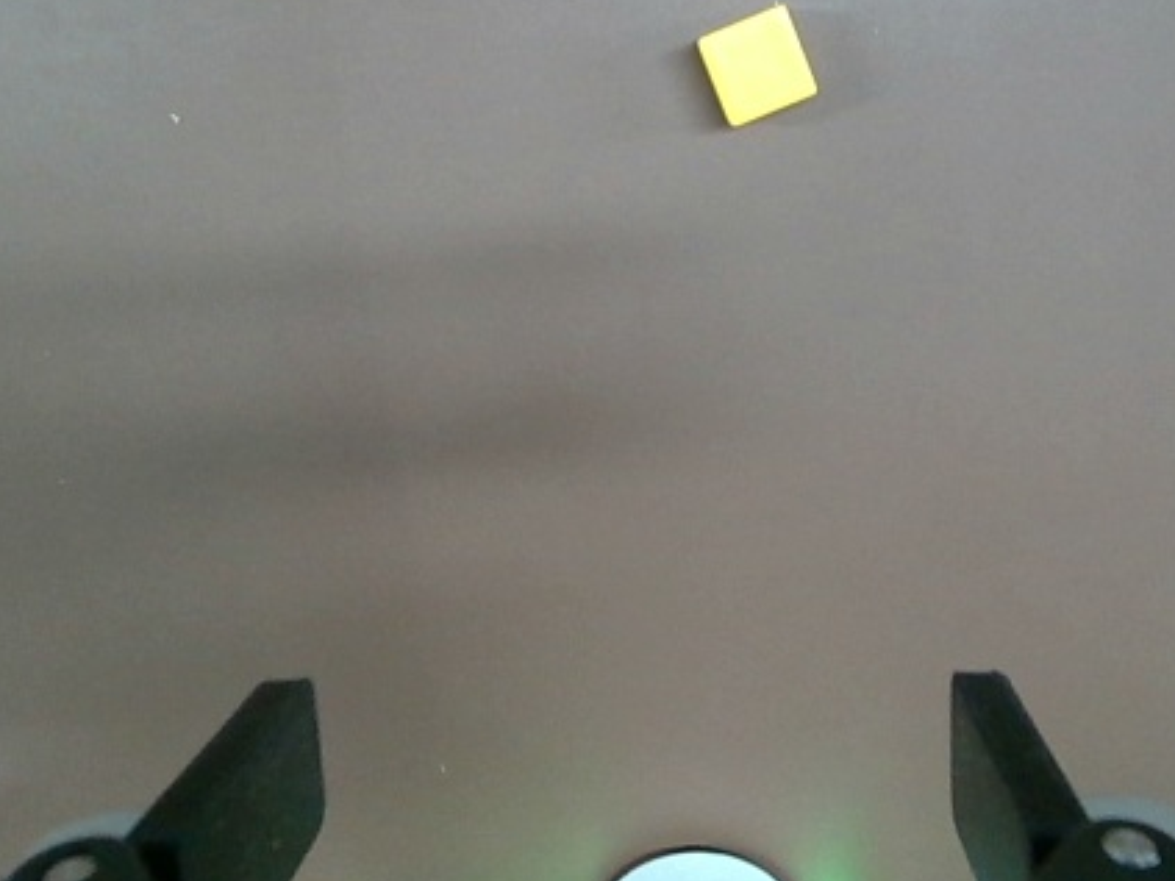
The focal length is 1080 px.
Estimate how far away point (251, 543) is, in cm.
66.8
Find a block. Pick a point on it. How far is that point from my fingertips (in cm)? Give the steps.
Where the fingertips would meet: pixel (636, 693), depth ~ 16.4 cm
Block: pixel (756, 65), depth ~ 56.4 cm
Forward = object depth - fingertip depth = 56.4 - 16.4 = 40.0 cm
Right of the fingertips ~ 3.7 cm
Down from the fingertips ~ -18.4 cm
Straight-line distance = sqrt(forward**2 + right**2 + down**2) = sqrt(40.0**2 + 3.7**2 + (-18.4)**2) = 44.2 cm
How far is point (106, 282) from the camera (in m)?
0.629
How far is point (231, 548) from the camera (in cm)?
66.8
